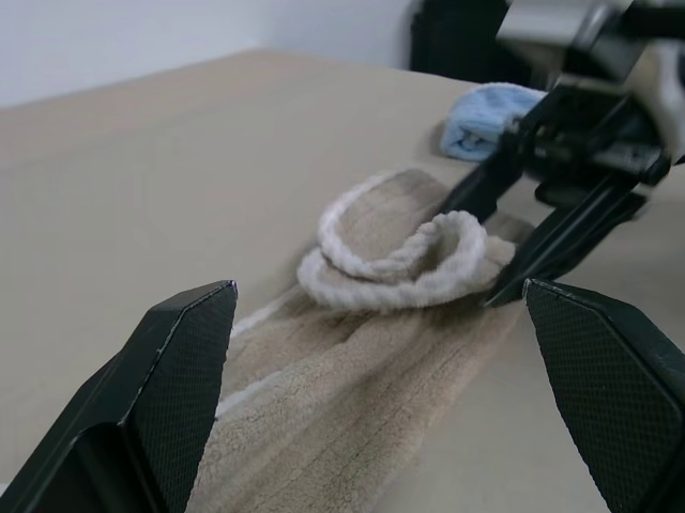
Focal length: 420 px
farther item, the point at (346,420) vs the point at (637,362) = The point at (346,420)
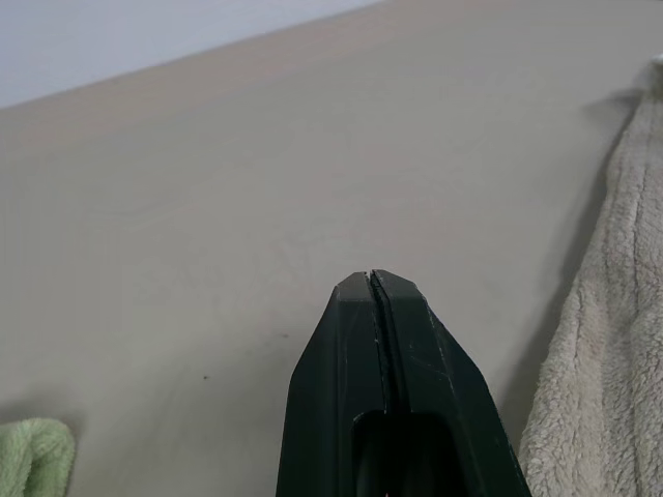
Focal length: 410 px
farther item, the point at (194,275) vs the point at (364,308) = The point at (194,275)
